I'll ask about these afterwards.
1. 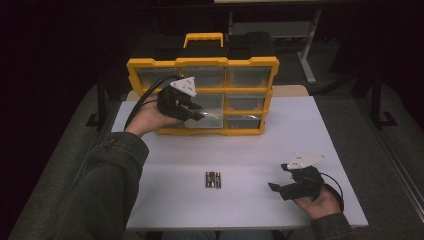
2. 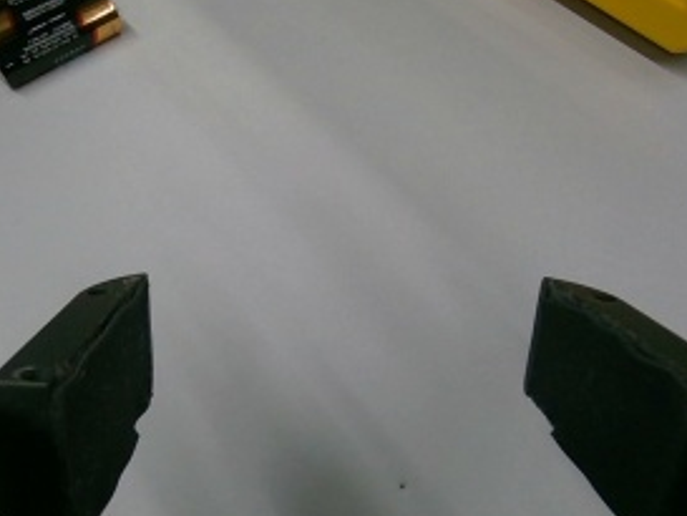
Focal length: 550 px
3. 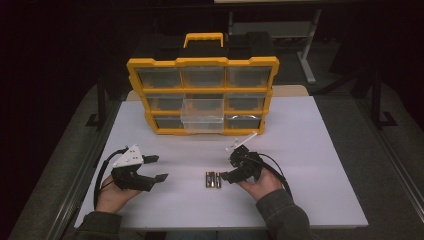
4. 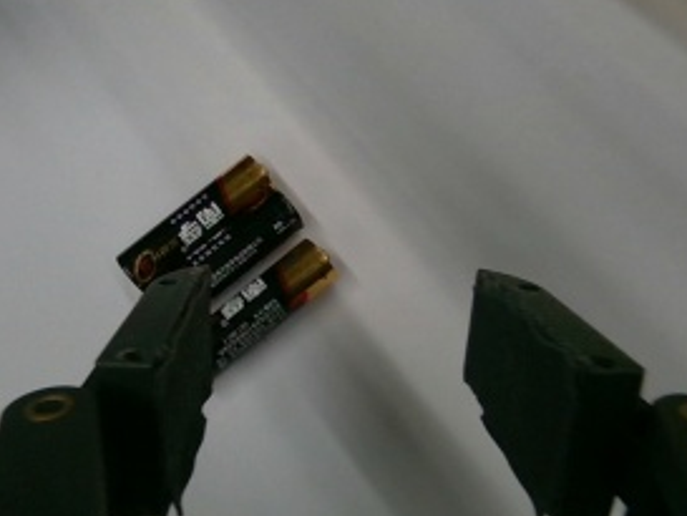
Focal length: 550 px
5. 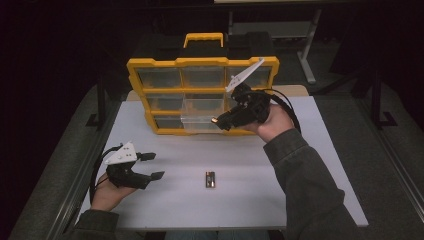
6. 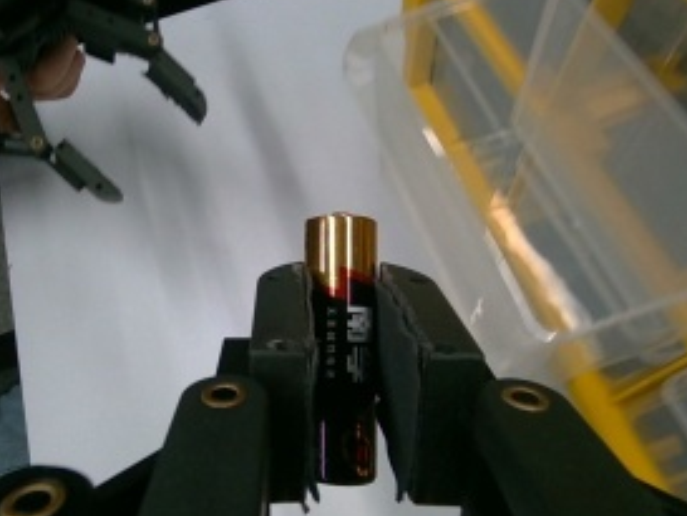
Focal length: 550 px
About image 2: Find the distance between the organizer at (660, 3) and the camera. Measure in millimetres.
208
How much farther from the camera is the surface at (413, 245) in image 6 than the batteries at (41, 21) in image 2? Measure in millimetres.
176
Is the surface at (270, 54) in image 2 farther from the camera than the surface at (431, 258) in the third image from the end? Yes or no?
yes
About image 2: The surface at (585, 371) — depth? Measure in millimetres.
87
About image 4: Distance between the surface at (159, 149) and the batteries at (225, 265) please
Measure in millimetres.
57
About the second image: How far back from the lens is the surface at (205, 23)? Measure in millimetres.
219
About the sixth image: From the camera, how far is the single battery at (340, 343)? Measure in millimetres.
98
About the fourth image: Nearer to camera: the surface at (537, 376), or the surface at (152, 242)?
surface at (537, 376)
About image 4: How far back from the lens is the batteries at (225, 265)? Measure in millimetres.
146
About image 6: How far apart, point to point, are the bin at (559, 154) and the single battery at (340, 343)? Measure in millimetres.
198
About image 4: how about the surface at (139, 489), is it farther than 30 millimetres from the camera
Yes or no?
yes
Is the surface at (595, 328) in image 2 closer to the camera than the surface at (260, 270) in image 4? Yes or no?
yes
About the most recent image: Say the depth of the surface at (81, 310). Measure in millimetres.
351
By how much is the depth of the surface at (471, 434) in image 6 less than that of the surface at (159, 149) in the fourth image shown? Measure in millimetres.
104
